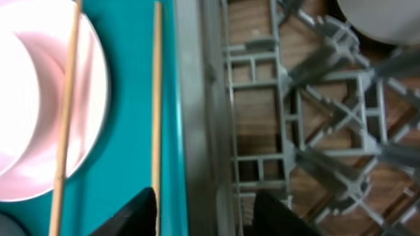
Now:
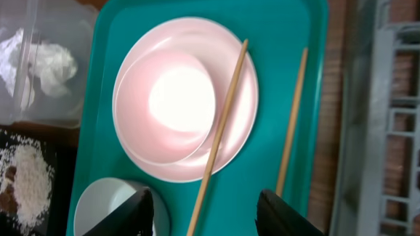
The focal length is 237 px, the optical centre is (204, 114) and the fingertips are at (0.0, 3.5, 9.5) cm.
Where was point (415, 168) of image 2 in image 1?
[283, 118]
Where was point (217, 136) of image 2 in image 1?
[63, 127]
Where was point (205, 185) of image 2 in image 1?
[58, 194]
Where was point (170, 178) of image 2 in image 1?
[15, 197]
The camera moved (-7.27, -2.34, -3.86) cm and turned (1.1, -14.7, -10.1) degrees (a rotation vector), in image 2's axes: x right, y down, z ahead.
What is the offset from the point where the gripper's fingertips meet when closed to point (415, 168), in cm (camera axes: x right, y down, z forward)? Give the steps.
Match in image 1: (283, 118)
Lens distortion: small
Corrected for the turn = (283, 118) rotated by (-1.1, 14.7, 10.1) degrees = (356, 145)
Shift in x = 356 − 415 = -59 px
Pixels from centre = 356 − 204 = 152 px
Depth = (focal length × move right − pixels from centre × move ahead) ÷ shift = (237 × (-7.27) − 152 × (-3.86)) ÷ (-59) = (-1722.99 − (-586.72)) ÷ (-59) = -1136.27 ÷ (-59) = 19.3 cm
Right of the camera ≈ 17.4 cm
Down from the camera ≈ 4.4 cm
Offset = (right, down, depth) − fingertips = (17.4, 4.4, 19.3) − (0.0, 3.5, 9.5) = (17.4, 0.9, 9.8) cm
Between the fingers? no
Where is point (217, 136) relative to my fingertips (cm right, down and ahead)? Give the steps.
Match in image 1: (63, 127)
Lens distortion: small
Corrected for the turn = (63, 127) rotated by (-1.1, 14.7, 10.1) degrees = (135, 113)
Shift in x = 135 − 217 = -82 px
Pixels from centre = 135 − 204 = -69 px
Depth = (focal length × move right − pixels from centre × move ahead) ÷ shift = (237 × (-7.27) − (-69) × (-3.86)) ÷ (-82) = (-1722.99 − 266.34) ÷ (-82) = -1989.33 ÷ (-82) = 24.3 cm
Right of the camera = (x − centre x) × depth ÷ focal length = (217 − 204) × 24.3 ÷ 237 = 1.3 cm
Down from the camera = (y − centre y) × depth ÷ focal length = (136 − 114) × 24.3 ÷ 237 = 2.3 cm
Offset = (right, down, depth) − fingertips = (1.3, 2.3, 24.3) − (0.0, 3.5, 9.5) = (1.3, -1.2, 14.8) cm
Between the fingers? no
